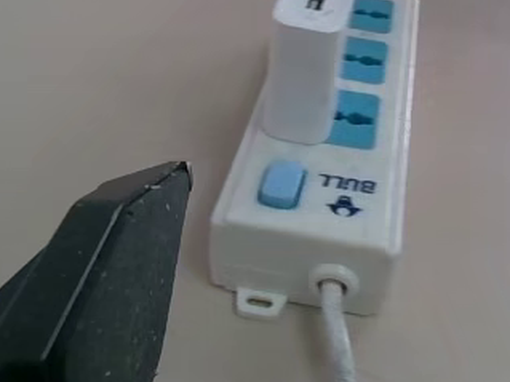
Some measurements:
Give the pixel coordinates of a charger. -> x=307, y=58
Where in the image do you see a small blue switch, and how far from the camera (in cm)? -> x=280, y=186, 20.2 cm
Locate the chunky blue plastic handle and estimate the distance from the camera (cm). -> I don't see any chunky blue plastic handle in this image.
